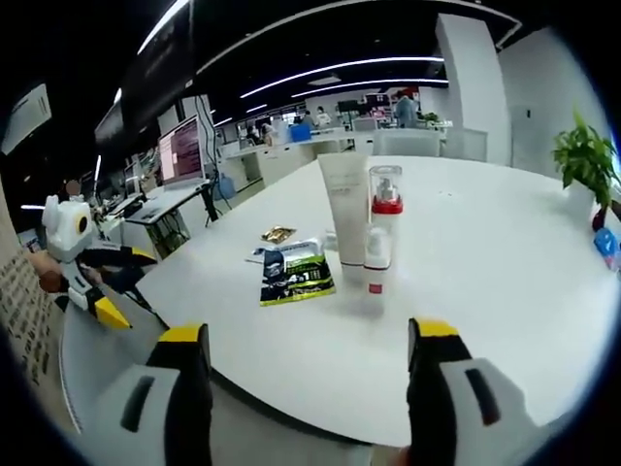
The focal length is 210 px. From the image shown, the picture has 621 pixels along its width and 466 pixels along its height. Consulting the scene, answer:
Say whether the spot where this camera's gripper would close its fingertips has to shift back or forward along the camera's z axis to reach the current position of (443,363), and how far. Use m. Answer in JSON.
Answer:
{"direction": "back", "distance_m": 0.075}

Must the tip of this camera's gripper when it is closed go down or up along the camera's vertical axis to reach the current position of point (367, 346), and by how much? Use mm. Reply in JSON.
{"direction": "down", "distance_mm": 75}

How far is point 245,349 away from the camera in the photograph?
0.225 m

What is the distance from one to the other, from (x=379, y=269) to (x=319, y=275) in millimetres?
143

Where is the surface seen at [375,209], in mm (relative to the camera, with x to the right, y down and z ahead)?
(76, -27, 223)

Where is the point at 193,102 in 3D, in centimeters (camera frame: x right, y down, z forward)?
(-260.6, -295.9, 339.7)

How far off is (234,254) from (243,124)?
218.41 inches

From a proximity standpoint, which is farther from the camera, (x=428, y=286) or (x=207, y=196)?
(x=207, y=196)

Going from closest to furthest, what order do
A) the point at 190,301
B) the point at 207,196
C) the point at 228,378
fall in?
the point at 228,378, the point at 190,301, the point at 207,196

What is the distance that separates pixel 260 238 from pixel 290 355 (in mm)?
311

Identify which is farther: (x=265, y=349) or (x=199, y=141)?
(x=199, y=141)

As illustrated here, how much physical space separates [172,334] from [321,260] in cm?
29.5

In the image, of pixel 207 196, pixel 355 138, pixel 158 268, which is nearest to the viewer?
pixel 158 268

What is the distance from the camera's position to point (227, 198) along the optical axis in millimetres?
3450

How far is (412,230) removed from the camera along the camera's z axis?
38.0 centimetres

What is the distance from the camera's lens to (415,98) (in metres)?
4.127

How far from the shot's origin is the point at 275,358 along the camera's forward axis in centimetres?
20.8

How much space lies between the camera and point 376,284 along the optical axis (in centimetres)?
20.8

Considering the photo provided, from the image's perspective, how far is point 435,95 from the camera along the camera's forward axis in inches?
150.18

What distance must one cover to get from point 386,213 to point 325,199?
0.403m

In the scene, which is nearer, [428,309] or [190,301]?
[428,309]

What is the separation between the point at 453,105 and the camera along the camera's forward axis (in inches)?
69.94

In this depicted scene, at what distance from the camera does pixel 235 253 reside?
1.442 feet

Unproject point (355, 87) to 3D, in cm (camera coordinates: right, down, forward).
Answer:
(128.1, -391.5, 440.6)

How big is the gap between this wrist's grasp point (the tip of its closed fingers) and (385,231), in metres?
0.107

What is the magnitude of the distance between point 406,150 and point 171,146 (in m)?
1.258

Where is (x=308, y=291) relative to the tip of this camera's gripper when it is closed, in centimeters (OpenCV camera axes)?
(-1.2, 3.3, 16.9)
